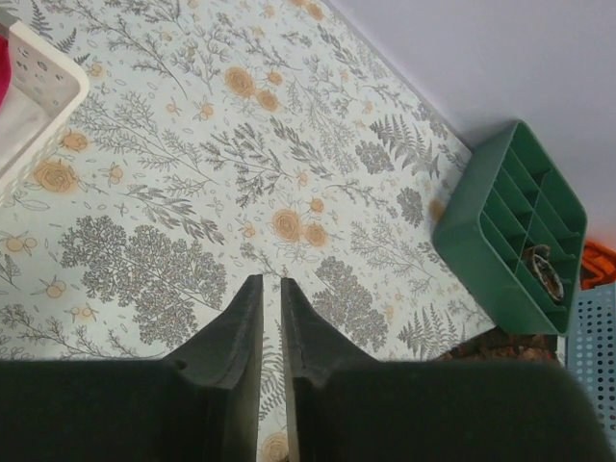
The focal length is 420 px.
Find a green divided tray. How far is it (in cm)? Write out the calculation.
Pixel: (514, 209)
Edges: (467, 167), (570, 315)
Apparent size = √((570 - 467)² + (315 - 167)²) = 180 px
Real size ≈ 27.1 cm
Distance from the camera = focal length × real size / apparent size = 420 × 27.1 / 180 = 63.2 cm
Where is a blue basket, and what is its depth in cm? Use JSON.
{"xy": [594, 356], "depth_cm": 70.4}
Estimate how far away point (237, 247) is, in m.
0.433
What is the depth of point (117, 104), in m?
0.402
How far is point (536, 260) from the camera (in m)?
0.626
